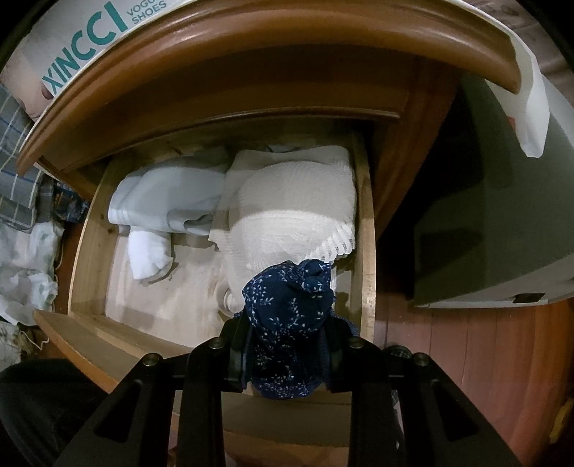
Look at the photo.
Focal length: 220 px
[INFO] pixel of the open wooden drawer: (367, 229)
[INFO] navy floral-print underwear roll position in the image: (291, 309)
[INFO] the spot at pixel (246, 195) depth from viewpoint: 20.4 cm
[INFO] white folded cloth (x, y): (161, 204)
